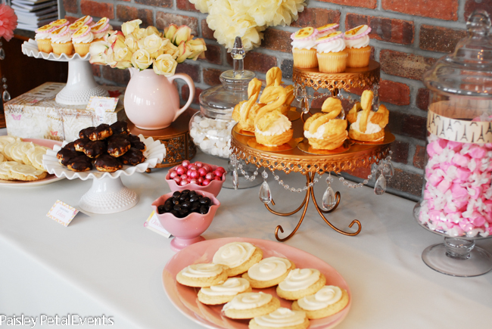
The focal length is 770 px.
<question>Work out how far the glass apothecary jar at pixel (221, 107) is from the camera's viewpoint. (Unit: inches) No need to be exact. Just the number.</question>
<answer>66</answer>
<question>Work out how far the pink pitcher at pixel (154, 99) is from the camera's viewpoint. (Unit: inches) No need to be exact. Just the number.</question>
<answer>70</answer>
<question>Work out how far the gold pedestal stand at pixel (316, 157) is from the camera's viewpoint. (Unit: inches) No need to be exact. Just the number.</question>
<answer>54</answer>
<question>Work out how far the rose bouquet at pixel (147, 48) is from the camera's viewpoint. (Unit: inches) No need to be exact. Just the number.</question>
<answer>67</answer>
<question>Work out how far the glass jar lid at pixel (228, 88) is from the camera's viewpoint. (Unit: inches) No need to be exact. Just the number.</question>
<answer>67</answer>
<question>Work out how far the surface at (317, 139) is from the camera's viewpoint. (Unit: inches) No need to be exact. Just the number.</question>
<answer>55</answer>
